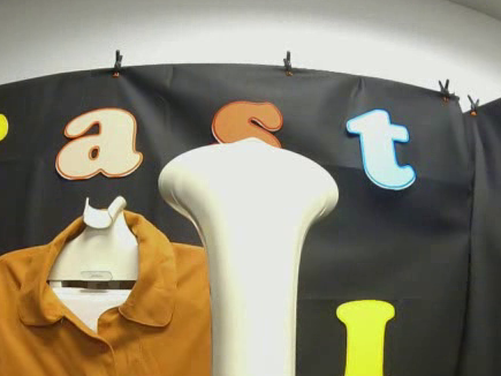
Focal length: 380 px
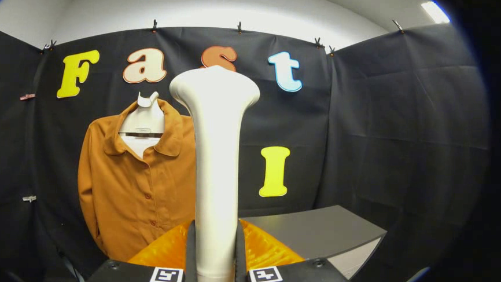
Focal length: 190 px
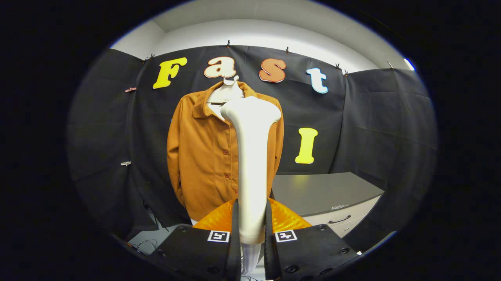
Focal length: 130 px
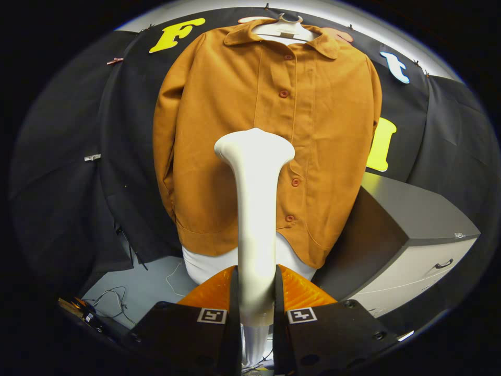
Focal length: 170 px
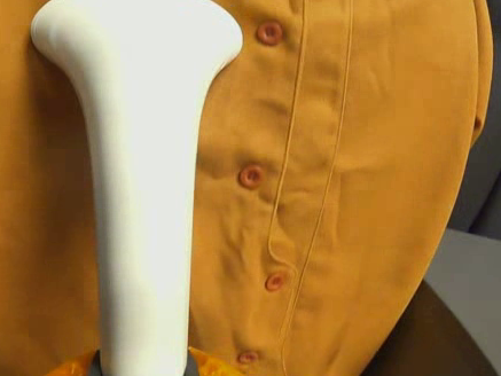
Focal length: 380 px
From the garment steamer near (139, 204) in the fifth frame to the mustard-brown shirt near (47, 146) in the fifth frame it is 0.102 m.
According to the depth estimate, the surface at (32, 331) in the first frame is 0.419 m from the camera.
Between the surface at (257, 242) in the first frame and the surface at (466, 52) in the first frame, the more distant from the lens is the surface at (466, 52) in the first frame.
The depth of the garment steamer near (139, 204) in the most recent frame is 0.116 m.
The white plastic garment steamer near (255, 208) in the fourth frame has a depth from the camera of 0.128 m.
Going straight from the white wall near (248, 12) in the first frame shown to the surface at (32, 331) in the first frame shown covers 1.288 m.
